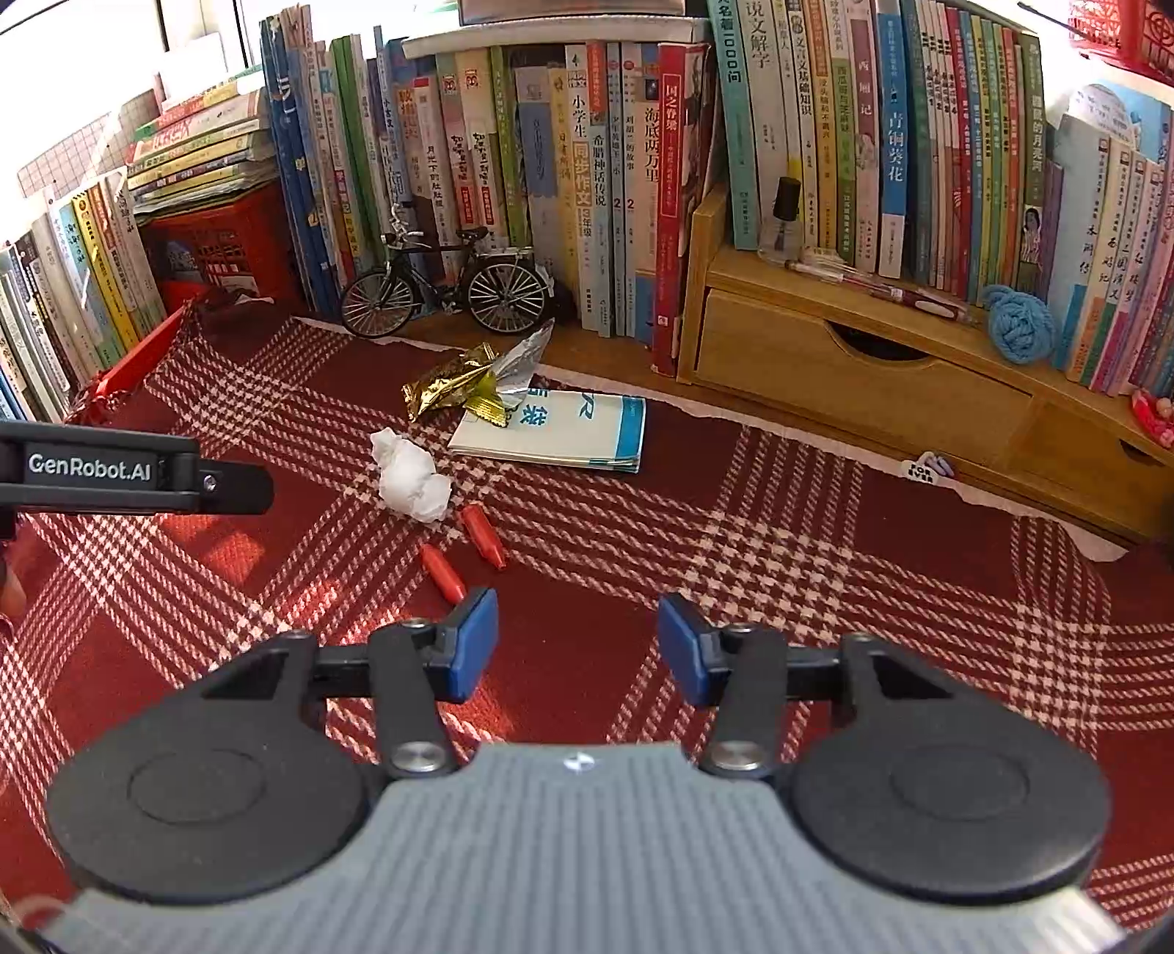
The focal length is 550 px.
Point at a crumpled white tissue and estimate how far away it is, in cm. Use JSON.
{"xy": [410, 478], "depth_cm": 29.3}
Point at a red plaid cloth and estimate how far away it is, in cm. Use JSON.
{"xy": [807, 529], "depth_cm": 29.4}
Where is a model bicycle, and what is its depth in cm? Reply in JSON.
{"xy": [447, 282], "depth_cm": 44.2}
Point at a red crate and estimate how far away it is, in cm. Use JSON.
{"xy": [219, 243], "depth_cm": 42.9}
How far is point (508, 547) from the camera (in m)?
0.29
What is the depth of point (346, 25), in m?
0.28
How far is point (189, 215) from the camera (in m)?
0.39
